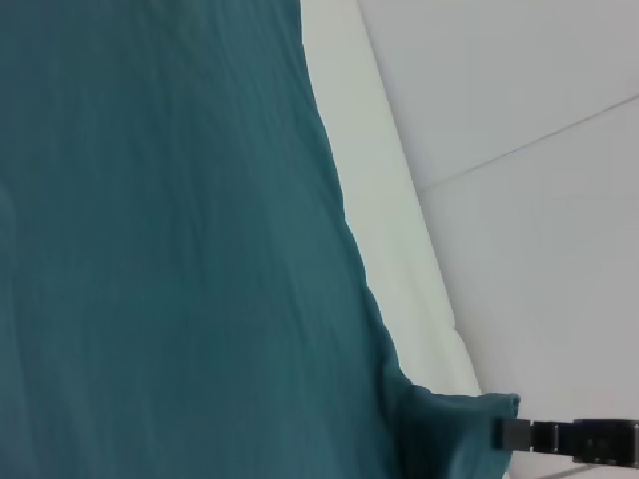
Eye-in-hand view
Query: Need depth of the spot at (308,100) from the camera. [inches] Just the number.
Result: 27.6
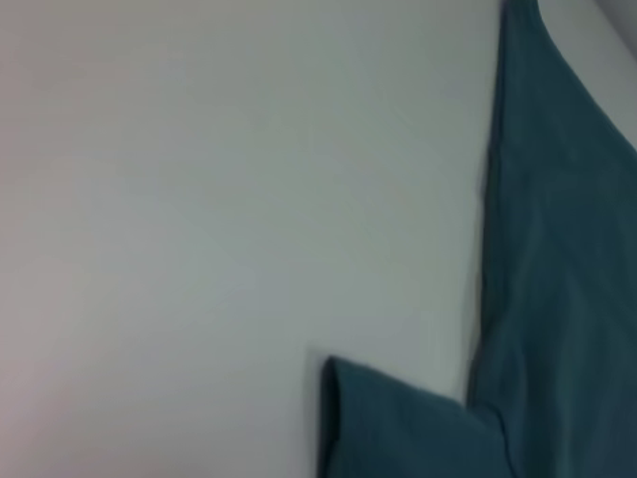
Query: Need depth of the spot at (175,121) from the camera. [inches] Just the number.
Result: 9.4
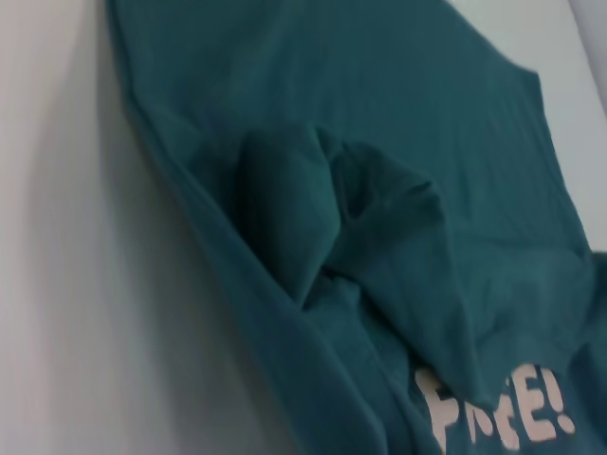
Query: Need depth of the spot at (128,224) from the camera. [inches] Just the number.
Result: 8.6
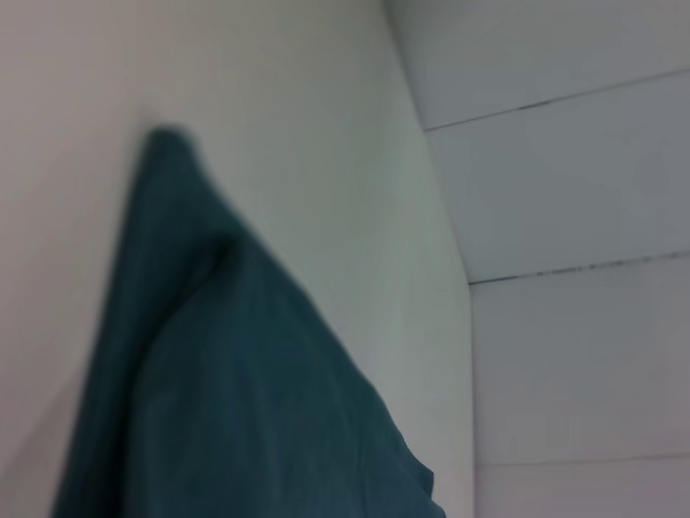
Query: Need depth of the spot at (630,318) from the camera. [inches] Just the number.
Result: 43.3
